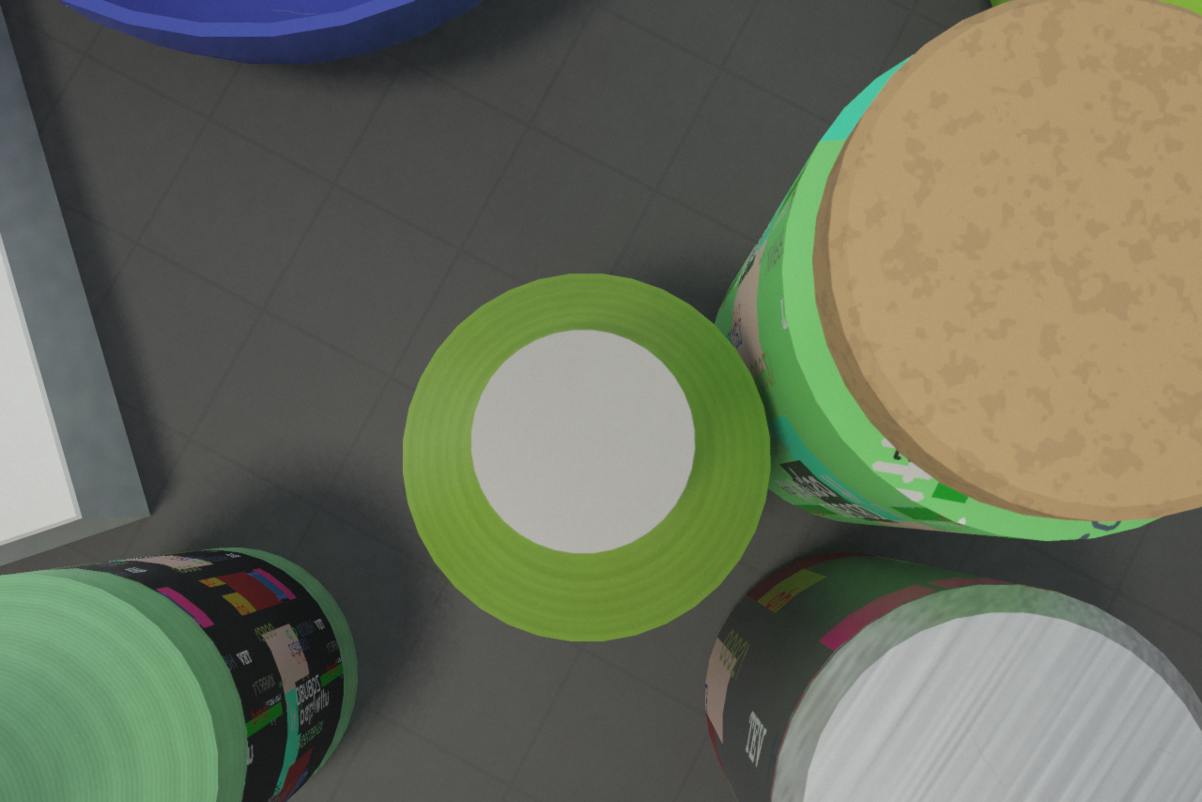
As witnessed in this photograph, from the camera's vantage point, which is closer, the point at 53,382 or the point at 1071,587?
the point at 53,382

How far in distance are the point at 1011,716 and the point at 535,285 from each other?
10.4cm

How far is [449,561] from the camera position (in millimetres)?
173

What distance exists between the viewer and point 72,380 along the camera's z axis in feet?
0.829

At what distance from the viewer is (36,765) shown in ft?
0.485

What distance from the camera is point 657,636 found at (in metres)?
0.269

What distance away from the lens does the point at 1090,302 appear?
141mm

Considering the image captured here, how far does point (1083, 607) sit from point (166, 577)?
0.165 meters

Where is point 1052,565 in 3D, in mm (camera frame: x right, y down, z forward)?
(119, 44, 271)

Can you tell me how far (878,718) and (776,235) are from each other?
80 mm

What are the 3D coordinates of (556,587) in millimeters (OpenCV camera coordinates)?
(-7, 30, 163)

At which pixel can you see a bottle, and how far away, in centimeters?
(586,457), 13.7 centimeters

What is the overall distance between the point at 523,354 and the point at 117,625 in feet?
0.284

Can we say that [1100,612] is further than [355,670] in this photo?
No

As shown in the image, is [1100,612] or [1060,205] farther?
[1100,612]

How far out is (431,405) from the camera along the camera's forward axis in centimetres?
17.3

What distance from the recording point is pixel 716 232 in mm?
279

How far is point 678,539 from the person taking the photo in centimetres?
16.1
